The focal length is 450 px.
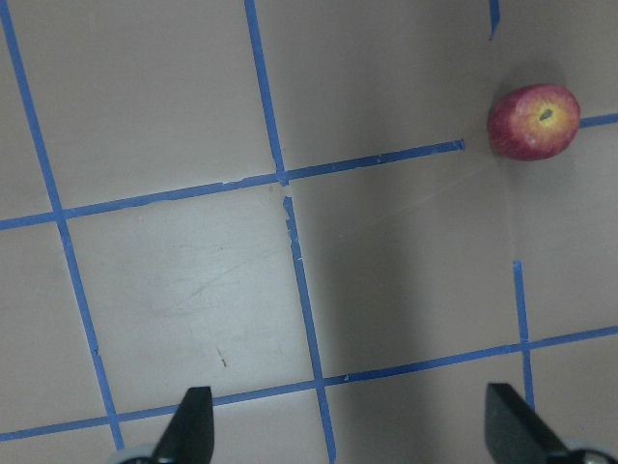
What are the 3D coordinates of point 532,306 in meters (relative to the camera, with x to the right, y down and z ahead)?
(0.251, 0.083, 0.508)

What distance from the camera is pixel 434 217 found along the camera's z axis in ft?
1.60

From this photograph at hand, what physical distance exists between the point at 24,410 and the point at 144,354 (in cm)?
15.5

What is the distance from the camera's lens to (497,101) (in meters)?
0.47

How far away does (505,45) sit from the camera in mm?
459

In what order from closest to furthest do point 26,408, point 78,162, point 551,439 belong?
1. point 551,439
2. point 78,162
3. point 26,408

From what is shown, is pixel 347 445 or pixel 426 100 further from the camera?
pixel 347 445

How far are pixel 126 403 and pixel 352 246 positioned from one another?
0.31m

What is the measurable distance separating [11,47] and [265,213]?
0.30 m

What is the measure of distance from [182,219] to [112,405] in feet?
0.76

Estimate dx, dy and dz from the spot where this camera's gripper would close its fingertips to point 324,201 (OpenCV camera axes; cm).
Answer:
(0.2, -9.2, 31.9)

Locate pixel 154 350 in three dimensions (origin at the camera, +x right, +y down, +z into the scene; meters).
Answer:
(-0.175, 0.130, 0.501)

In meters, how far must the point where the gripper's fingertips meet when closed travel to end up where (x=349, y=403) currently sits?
0.39

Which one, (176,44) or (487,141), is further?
(487,141)

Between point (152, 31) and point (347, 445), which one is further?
point (347, 445)

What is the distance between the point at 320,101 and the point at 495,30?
7.60 inches

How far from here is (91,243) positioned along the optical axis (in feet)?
1.57

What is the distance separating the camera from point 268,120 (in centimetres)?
46.3

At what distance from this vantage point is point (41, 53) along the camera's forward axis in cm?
44.3

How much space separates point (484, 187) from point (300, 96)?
21.8cm

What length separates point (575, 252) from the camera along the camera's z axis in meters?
0.50

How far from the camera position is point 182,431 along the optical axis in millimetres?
118

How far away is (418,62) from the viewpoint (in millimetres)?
458

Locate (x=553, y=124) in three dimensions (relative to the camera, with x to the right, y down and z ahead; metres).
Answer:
(0.222, -0.101, 0.411)

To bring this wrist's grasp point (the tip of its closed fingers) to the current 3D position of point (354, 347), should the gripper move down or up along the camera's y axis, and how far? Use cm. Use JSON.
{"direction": "down", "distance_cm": 7.2}

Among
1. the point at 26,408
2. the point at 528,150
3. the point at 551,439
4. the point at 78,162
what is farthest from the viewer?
the point at 26,408

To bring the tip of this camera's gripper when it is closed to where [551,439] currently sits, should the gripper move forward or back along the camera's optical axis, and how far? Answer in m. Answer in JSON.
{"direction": "back", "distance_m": 0.049}
